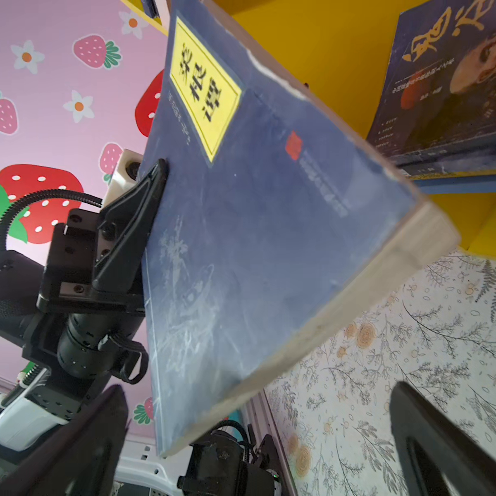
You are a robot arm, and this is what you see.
Would a stick that only spans the distance from the camera to the yellow label at (209, 91) be long enough to touch the navy book at (294, 226) from the camera?
yes
Would a line sliding down from the top of the photo reach the yellow label at (209, 91) before the navy book at (294, 226)?
yes
If the gripper were directly over the navy book at (294, 226) but should be over the yellow label at (209, 91), which way should it shift to correct the error, right or left?
left
Using only one horizontal arrow key, which one, left or right, walks a crosshair from the yellow label at (209, 91) onto the navy book at (294, 226)?
right
